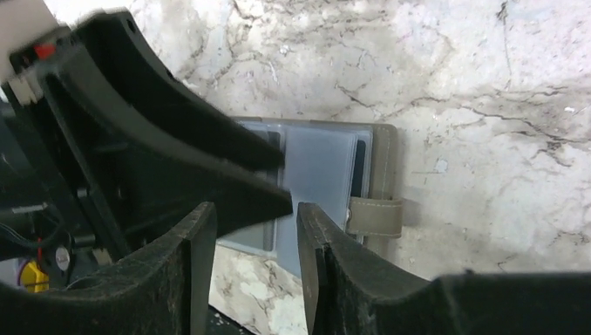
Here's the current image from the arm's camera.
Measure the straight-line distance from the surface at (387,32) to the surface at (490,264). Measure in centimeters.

I'd say 14.3cm.

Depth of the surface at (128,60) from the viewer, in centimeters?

Approximately 18.3cm.

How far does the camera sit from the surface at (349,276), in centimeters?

Close to 7.6cm.

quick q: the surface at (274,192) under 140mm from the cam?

No

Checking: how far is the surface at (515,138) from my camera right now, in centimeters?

It's about 19.8cm away.

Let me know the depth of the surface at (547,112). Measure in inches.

7.5in or so.

